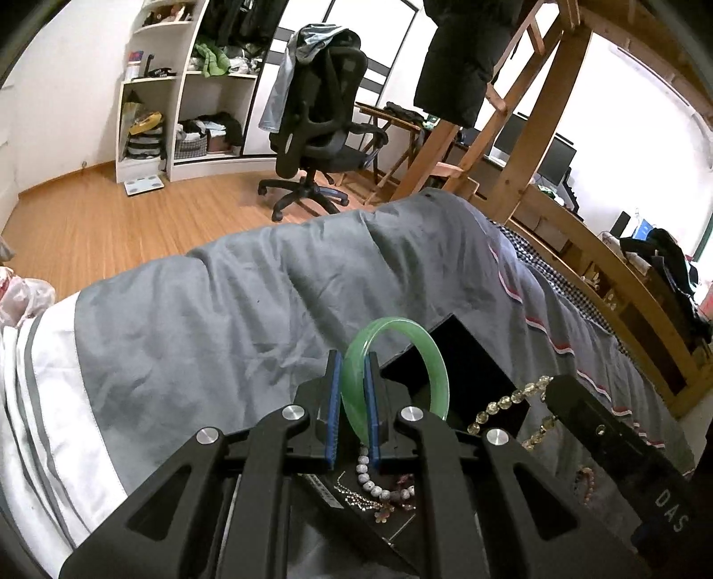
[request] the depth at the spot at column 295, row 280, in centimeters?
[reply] 23.0 centimeters
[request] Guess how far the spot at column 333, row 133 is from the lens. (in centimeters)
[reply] 115.6 centimeters
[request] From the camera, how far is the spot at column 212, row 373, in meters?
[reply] 0.160 meters
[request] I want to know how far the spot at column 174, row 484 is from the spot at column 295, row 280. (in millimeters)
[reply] 192 millimeters
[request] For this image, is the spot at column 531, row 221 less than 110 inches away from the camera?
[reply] Yep
